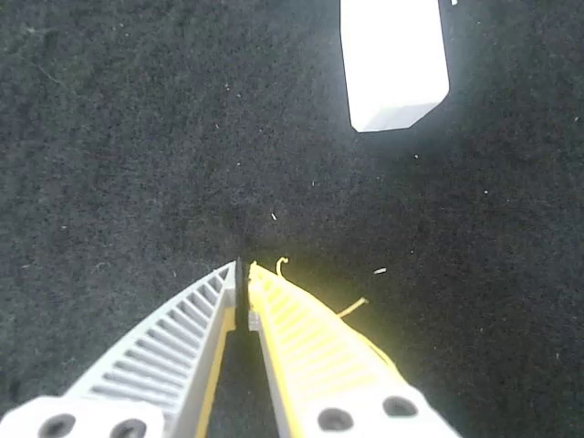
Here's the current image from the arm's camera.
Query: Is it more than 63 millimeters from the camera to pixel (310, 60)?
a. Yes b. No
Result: a
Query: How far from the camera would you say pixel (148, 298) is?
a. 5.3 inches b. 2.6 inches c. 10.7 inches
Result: a
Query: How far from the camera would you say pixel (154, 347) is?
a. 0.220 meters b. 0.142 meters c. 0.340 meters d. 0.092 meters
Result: d
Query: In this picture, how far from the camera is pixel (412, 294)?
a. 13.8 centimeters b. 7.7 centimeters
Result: a
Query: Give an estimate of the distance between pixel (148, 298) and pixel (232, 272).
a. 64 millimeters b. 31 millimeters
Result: b
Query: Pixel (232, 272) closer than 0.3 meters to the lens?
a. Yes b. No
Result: a
